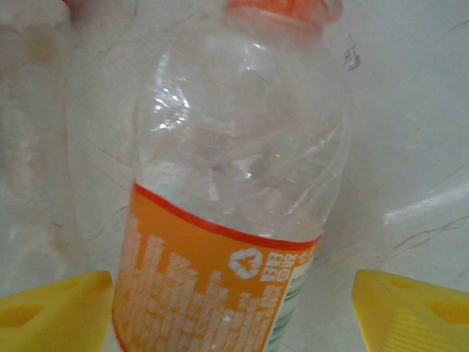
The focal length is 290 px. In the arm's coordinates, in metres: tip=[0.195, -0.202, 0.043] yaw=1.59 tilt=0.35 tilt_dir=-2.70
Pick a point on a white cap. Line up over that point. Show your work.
White cap: pixel (18, 14)
Spot straight below the gripper: (241, 254)
Error right in the picture: about -0.091 m
Error up in the picture: about 0.098 m
Picture right, in the arm's axes = (cos(yaw), sin(yaw)) = (cos(1.59), sin(1.59)) = (-0.019, 1.000)
Picture up, in the arm's axes = (-sin(yaw), cos(yaw)) = (-1.000, -0.019)
Move = error right * picture right + error up * picture up = -0.091 * (-0.019, 1.000) + 0.098 * (-1.000, -0.019) = (-0.096, -0.093) m
Target = tip + move = (0.195, -0.202) + (-0.096, -0.093) = (0.099, -0.295) m
Distance to move = sqrt((-0.096)^2 + (-0.093)^2) = 0.134 m
Already lined up (within 0.02 m)? 0.134 >= 0.02, so no
